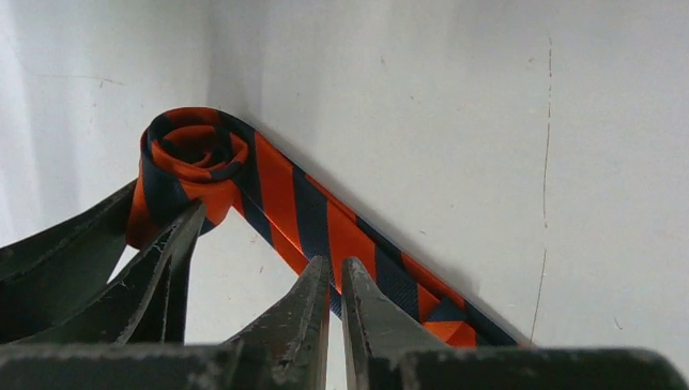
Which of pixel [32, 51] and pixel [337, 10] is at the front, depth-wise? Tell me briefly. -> It looks like pixel [337, 10] is nearer.
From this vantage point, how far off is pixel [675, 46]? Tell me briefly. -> 13.9 cm from the camera.
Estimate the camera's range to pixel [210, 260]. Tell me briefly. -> Somewhere near 29.7 cm.
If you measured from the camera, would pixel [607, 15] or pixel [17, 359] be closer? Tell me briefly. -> That would be pixel [17, 359].
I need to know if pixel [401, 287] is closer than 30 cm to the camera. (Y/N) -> Y
